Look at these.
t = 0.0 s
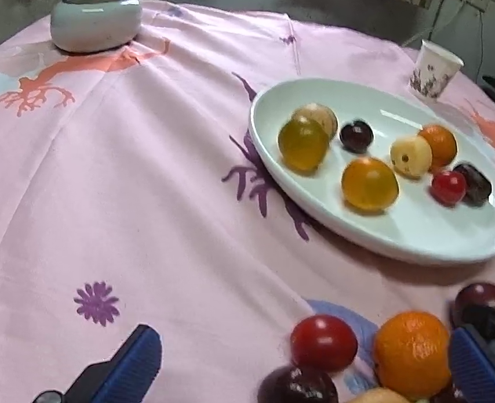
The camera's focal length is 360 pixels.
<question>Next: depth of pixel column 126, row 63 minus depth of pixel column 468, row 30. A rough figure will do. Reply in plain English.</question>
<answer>Just about -68 centimetres.</answer>
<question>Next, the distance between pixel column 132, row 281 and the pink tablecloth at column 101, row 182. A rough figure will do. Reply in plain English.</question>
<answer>Roughly 9 centimetres in a straight line.</answer>
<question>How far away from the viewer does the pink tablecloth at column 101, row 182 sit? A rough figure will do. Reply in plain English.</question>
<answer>Around 24 centimetres.</answer>
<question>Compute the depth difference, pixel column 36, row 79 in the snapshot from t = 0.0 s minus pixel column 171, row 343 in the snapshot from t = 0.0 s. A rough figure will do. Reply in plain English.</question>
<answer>Approximately 19 centimetres.</answer>
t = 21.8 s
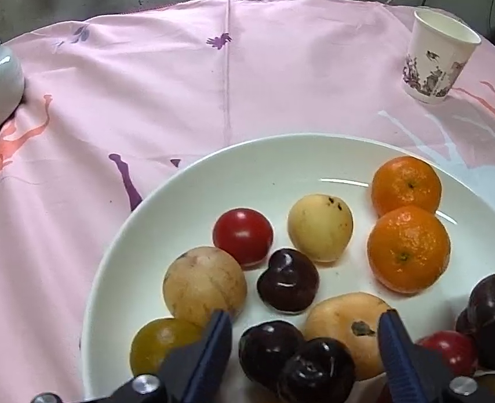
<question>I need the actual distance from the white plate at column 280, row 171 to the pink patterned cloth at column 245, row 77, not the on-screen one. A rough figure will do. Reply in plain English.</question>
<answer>approx 16 centimetres</answer>
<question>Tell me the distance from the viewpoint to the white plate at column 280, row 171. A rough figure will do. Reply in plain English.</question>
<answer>Roughly 23 centimetres from the viewpoint.</answer>
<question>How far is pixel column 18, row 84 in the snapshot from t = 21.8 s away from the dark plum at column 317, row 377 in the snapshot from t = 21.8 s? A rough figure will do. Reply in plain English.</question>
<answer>41 centimetres or so.</answer>
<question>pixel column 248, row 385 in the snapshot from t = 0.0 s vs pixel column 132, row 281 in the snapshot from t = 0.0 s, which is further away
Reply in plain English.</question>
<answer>Probably pixel column 132, row 281 in the snapshot from t = 0.0 s.</answer>
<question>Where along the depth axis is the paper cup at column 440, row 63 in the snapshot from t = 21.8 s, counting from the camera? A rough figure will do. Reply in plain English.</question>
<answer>Around 29 centimetres.</answer>
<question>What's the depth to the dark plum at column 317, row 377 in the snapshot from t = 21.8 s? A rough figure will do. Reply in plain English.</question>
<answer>Depth: 12 centimetres.</answer>
